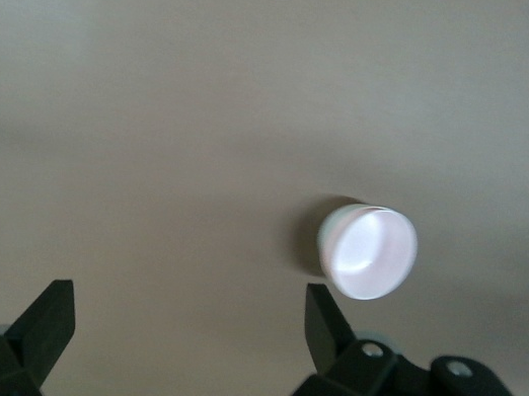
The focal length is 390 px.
### Which way should I jog the tool to line it up with the white bowl at (366, 241), left or right?
right

